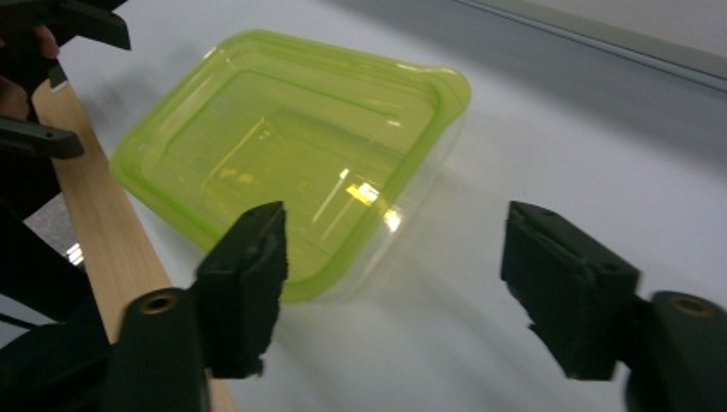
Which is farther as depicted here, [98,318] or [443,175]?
[98,318]

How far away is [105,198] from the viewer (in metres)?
0.279

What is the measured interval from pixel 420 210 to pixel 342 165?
5.5 centimetres

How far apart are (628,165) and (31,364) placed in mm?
411

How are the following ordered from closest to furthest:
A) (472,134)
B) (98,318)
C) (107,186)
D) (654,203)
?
(654,203)
(472,134)
(107,186)
(98,318)

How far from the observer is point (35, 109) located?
1.291 ft

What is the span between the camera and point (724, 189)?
148mm

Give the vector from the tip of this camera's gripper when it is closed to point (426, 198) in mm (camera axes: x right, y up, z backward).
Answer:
(22, 10, -73)

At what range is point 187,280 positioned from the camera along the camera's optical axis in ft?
0.664

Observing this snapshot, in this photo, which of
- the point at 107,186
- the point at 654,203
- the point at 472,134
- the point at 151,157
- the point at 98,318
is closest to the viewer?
the point at 654,203

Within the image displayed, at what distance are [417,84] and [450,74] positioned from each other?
0.019 metres

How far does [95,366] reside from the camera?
27.5 cm

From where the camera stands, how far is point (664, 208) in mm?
151

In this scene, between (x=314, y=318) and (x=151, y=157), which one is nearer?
(x=314, y=318)

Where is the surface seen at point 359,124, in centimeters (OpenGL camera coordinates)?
(-0.2, 4.8, -22.2)

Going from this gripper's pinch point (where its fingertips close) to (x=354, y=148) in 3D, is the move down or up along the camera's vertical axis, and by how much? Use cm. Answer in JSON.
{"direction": "up", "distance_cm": 3.9}

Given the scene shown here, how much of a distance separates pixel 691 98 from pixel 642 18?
4.7cm

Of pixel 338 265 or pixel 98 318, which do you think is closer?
pixel 338 265

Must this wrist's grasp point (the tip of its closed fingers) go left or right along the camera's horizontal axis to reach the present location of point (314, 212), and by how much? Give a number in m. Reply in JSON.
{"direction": "left", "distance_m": 0.035}

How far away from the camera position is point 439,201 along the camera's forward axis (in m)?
0.182

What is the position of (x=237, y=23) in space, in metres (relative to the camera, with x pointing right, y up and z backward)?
(-0.108, 0.157, -0.319)

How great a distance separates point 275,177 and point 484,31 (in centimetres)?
15.6

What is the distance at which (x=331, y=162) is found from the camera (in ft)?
0.701

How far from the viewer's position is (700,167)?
0.155 metres

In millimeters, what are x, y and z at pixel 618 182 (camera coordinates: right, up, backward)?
(111, 10, -162)

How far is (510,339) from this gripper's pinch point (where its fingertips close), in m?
0.074

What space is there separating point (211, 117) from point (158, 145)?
1.59 inches
